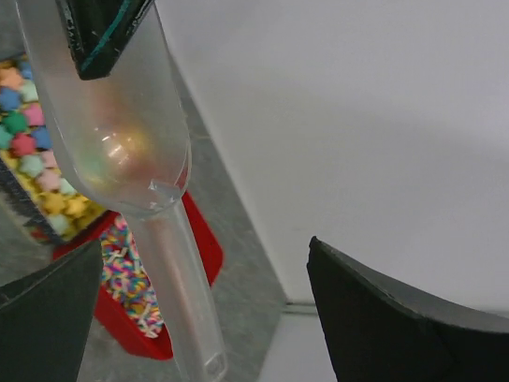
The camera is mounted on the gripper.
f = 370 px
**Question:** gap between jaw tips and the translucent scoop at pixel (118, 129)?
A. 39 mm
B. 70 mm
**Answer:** B. 70 mm

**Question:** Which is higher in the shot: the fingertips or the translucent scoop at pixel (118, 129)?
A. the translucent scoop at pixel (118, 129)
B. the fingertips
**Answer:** A. the translucent scoop at pixel (118, 129)

